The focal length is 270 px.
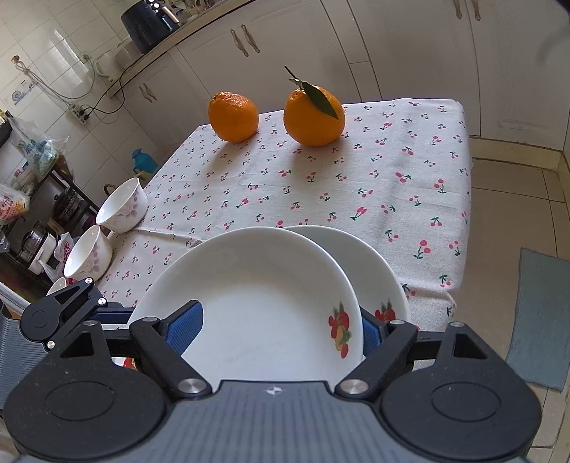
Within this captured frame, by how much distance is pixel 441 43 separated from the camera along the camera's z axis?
61.3cm

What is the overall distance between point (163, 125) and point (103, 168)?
0.532 m

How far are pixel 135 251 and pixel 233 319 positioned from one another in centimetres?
31.2

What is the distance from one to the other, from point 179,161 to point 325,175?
35.0 centimetres

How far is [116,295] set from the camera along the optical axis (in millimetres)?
346

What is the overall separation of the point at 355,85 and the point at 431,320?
990mm

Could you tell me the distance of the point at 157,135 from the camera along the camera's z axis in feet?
5.885

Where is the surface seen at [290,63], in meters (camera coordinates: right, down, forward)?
(0.029, -0.672, 0.952)

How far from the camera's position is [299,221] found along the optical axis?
0.286m

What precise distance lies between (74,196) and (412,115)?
1.760 m

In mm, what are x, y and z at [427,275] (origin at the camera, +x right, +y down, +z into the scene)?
(112, 33, 194)

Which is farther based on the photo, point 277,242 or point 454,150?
point 454,150

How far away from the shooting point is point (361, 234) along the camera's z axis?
0.242 meters

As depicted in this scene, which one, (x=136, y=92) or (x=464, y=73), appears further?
(x=136, y=92)

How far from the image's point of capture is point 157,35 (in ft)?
3.416

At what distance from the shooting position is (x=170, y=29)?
1.048m

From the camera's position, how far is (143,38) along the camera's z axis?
3.428 ft

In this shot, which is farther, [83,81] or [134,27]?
[83,81]

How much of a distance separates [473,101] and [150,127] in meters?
1.944

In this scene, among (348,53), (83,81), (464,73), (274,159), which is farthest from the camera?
(83,81)

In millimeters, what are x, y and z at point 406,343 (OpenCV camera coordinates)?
(39, 36, 77)

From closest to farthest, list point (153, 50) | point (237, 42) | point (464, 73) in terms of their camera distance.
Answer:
1. point (464, 73)
2. point (237, 42)
3. point (153, 50)

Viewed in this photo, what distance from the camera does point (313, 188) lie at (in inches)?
12.19
